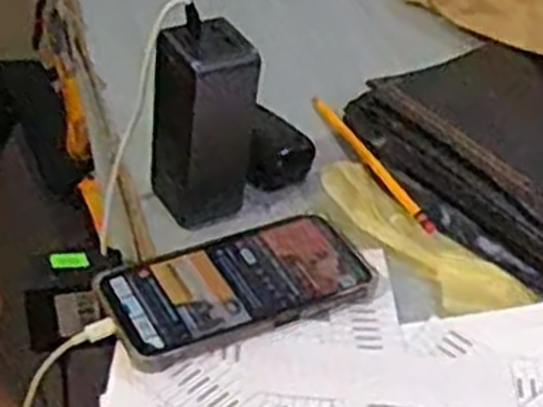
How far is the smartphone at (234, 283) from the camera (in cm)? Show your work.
Edges: (116, 333), (357, 248)
True size across the line of sight ≈ 16.3 cm
Size in the image = √((357 - 116)² + (333 - 248)²) = 256 px
Focal length ≈ 930 px
Depth = focal length · true size / size in the image = 930 · 16.3 / 256 = 59.2 cm
